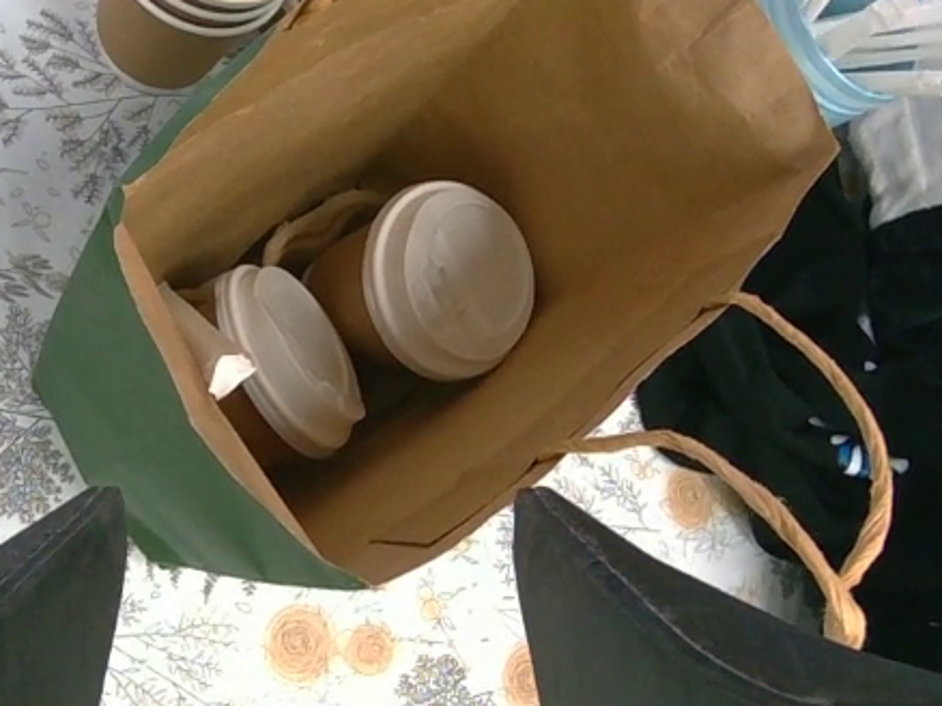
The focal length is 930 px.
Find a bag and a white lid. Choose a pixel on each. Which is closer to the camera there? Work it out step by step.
Bag: pixel (551, 65), depth ≈ 35.6 cm
White lid: pixel (450, 272), depth ≈ 39.9 cm
Depths: 35.6 < 39.9
Answer: bag
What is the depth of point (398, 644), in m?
0.505
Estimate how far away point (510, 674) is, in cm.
53.1
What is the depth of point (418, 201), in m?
0.389
